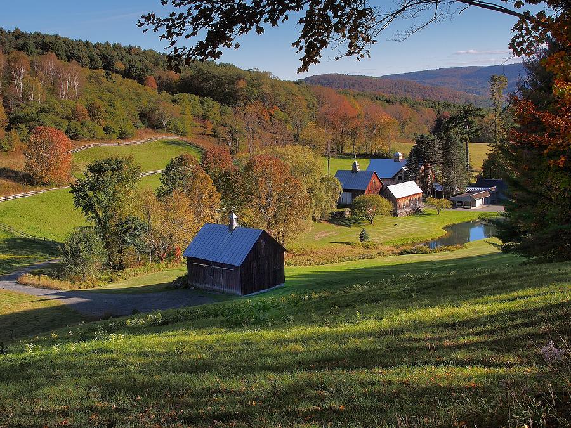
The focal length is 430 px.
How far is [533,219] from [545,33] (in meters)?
20.1

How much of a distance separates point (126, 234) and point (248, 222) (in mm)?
12893

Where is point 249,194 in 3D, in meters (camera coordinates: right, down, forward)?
(-4.06, -2.23, 48.69)

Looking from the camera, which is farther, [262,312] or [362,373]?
[262,312]

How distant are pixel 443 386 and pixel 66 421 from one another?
204 inches

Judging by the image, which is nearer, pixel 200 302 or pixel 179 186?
pixel 200 302

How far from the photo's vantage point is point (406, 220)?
69375 millimetres

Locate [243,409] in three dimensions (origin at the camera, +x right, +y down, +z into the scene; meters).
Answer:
(-0.56, 2.64, 5.80)

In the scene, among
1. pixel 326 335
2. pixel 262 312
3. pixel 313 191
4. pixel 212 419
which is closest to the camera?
pixel 212 419

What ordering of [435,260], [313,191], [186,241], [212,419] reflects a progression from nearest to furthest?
[212,419] < [435,260] < [186,241] < [313,191]

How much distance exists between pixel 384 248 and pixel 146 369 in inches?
1781

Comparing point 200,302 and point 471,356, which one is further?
point 200,302

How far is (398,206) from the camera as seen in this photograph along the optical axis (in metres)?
73.8

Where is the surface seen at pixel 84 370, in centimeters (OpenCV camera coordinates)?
(-426, 333, 912)

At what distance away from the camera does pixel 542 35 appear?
6203 millimetres

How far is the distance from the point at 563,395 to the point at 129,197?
46344 millimetres

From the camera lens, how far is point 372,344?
28.5ft

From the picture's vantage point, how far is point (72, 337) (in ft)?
57.1

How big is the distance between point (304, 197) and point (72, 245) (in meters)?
24.0

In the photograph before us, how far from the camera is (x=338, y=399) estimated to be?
5.72 meters

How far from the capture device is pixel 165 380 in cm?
771

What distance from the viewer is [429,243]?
5562cm

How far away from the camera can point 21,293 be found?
33156mm
